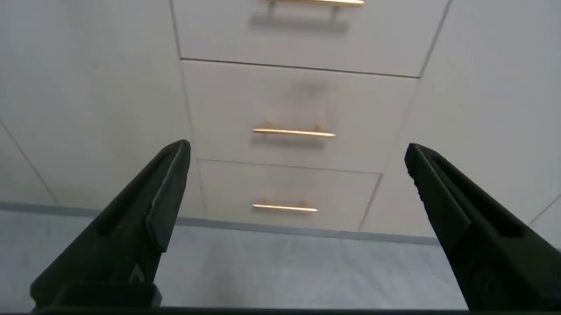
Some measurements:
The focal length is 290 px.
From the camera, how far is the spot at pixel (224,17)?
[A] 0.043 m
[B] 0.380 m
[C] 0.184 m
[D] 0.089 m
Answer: B
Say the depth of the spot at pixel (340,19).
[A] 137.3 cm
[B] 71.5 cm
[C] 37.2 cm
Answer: C
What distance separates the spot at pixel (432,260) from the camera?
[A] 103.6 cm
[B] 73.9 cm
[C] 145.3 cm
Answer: B
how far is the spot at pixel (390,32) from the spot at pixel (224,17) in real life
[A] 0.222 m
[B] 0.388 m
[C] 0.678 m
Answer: A
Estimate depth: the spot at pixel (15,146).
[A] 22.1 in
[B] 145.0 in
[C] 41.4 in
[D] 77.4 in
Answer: A
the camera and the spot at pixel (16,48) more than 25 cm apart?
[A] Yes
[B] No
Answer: A
